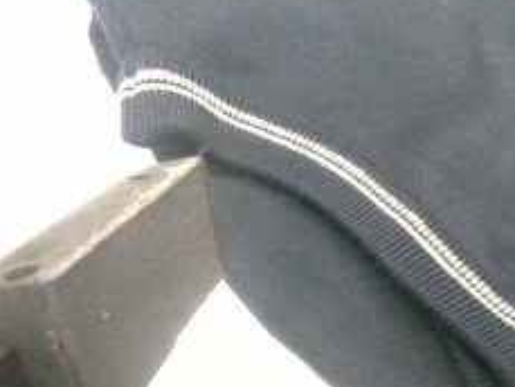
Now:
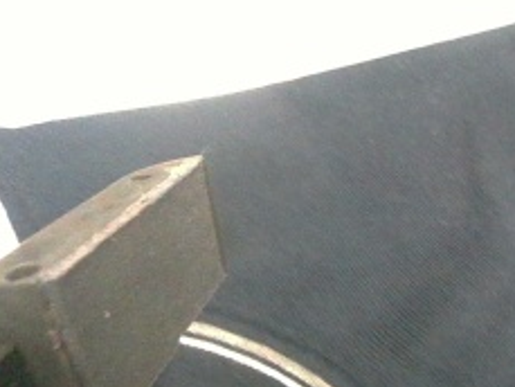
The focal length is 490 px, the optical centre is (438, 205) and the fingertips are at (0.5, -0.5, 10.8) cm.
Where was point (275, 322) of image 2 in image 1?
[308, 123]
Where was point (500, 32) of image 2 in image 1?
out of view
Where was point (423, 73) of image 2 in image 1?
out of view
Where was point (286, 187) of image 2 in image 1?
[317, 43]
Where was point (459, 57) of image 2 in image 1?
out of view
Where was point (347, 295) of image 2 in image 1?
[366, 114]
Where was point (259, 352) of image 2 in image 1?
[295, 138]
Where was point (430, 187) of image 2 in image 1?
[438, 56]
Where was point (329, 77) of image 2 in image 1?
out of view
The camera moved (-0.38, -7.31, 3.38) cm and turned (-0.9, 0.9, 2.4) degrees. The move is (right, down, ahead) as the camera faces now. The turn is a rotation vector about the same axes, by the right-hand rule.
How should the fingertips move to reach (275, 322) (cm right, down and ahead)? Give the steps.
Match in image 1: (308, 123)
Lens distortion: small
Without the rotation = (308, 123) rotated by (0.9, -0.9, -2.4) degrees = (296, 120)
Disparity in y = 120 − 322 = -202 px
Pixels from centre = 120 − 205 = -85 px
Depth = (focal length × move down − pixels from centre × move ahead) ÷ disparity = (490 × (-7.31) − (-85) × 3.38) ÷ (-202) = (-3581.9 − (-287.3)) ÷ (-202) = -3294.6 ÷ (-202) = 16.3 cm
Right of the camera = (x − centre x) × depth ÷ focal length = (275 − 438) × 16.3 ÷ 490 = -5.4 cm
Down from the camera = (y − centre y) × depth ÷ focal length = (322 − 205) × 16.3 ÷ 490 = 3.9 cm
From the fingertips = (right, down, depth) − fingertips = (-5.4, 3.9, 16.3) − (0.5, -0.5, 10.8) = (-5.9, 4.4, 5.5) cm
Between the fingers? no
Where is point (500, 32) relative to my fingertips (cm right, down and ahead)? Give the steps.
Match in image 1: out of view, so can't triangulate
Estimated depth ≈ 30.6 cm
Right of the camera = (x − centre x) × depth ÷ focal length = (500 − 438) × 30.6 ÷ 490 = 3.9 cm
Down from the camera = (y − centre y) × depth ÷ focal length = (32 − 205) × 30.6 ÷ 490 = -10.8 cm
From the fingertips = (right, down, depth) − fingertips = (3.9, -10.8, 30.6) − (0.5, -0.5, 10.8) = (3.4, -10.3, 19.8) cm
Between the fingers? no
